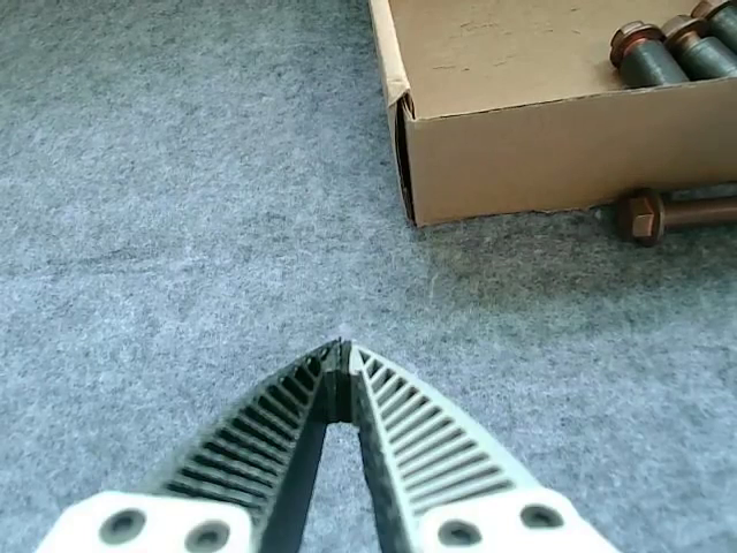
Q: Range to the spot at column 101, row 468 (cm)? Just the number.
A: 17.2
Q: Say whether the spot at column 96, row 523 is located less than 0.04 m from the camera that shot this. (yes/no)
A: no
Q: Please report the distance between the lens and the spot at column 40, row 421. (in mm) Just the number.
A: 183
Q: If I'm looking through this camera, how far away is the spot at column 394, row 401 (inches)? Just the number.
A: 4.1
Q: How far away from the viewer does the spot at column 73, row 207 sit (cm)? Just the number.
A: 22.9
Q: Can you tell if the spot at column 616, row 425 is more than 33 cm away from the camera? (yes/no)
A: no
